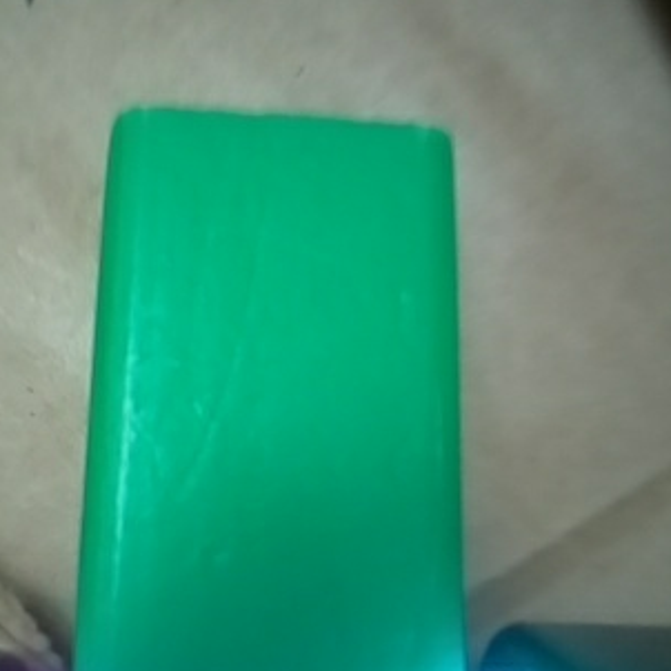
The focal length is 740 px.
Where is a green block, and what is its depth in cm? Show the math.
Location: (272, 647)
Edge pixels: (85, 506), (458, 517)
Size in pixels = √((458 − 85)² + (517 − 506)²) = 373 px
Physical size ≈ 3.0 cm
Distance from the camera = focal length × physical size ÷ size in pixels = 740 × 3.0 ÷ 373 = 6.0 cm
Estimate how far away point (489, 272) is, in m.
0.08
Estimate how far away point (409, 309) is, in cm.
6.1
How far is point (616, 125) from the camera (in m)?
0.08
